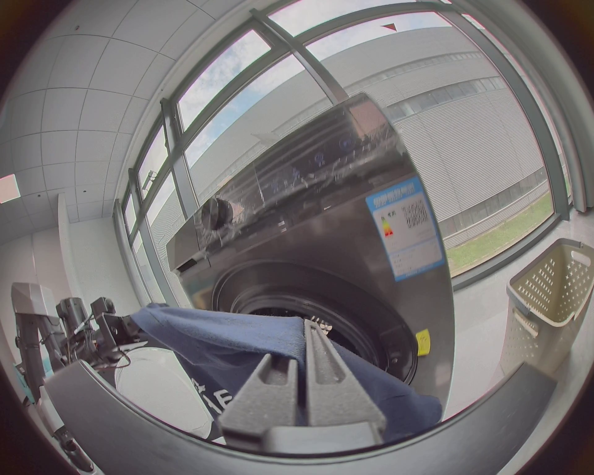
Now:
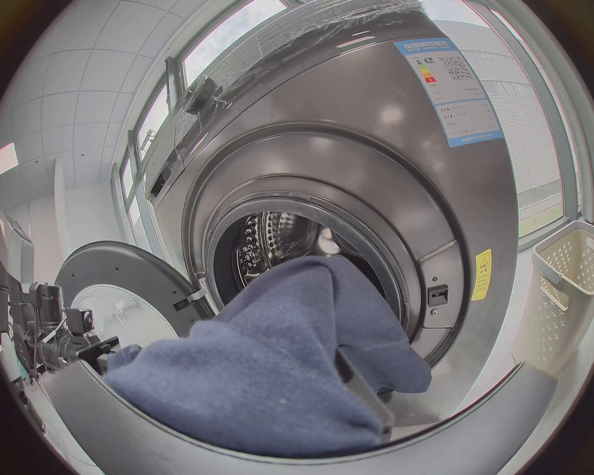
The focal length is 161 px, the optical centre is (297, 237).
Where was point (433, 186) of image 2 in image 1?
[377, 299]
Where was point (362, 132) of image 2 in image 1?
[333, 271]
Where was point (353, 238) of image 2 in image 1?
[334, 324]
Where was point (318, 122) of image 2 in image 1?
[305, 263]
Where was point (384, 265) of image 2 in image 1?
[352, 337]
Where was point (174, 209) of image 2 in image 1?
[201, 288]
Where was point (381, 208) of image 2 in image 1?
[347, 309]
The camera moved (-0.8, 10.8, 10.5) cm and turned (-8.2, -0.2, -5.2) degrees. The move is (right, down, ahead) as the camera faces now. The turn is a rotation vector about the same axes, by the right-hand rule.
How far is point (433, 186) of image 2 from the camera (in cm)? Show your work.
Same point in image 1: (377, 299)
Lens distortion: too large to triangulate
Estimated depth ≈ 10.4 cm
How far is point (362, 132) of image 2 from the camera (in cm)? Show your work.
Same point in image 1: (333, 271)
Lens distortion: too large to triangulate
Estimated depth ≈ 11.4 cm
